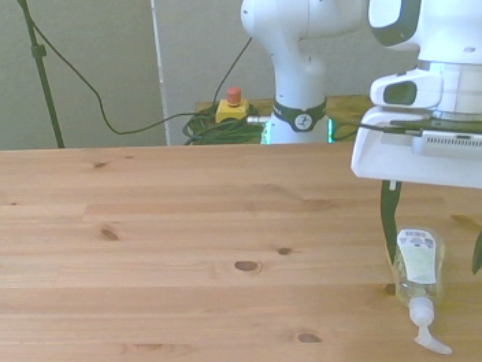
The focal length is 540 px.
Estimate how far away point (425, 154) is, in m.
0.550
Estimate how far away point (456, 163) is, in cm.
54.4
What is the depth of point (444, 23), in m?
0.498
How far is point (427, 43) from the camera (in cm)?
52.1
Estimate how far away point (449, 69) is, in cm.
50.1
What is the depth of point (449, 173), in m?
0.549
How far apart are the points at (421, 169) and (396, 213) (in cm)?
5.7
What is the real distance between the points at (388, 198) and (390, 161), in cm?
4.4
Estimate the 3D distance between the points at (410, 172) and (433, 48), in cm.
12.6
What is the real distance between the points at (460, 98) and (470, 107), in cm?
1.3
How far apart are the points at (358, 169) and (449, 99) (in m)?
0.115
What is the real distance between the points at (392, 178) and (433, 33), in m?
0.152
